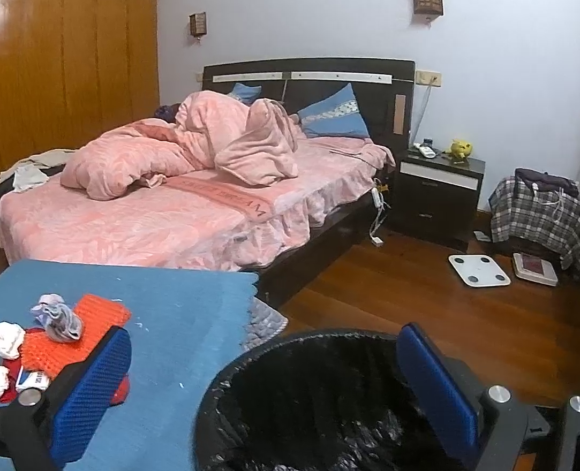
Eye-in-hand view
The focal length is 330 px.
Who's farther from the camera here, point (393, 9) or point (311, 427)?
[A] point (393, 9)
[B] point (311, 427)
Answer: A
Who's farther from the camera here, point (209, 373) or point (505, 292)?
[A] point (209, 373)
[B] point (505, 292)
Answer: B
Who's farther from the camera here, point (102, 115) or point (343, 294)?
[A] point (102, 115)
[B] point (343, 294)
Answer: A
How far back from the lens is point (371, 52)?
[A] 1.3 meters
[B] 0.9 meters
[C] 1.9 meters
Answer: C
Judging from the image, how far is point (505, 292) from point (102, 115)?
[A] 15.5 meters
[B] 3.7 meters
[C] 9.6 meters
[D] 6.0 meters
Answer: B
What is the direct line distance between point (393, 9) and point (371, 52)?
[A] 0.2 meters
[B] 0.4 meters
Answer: B
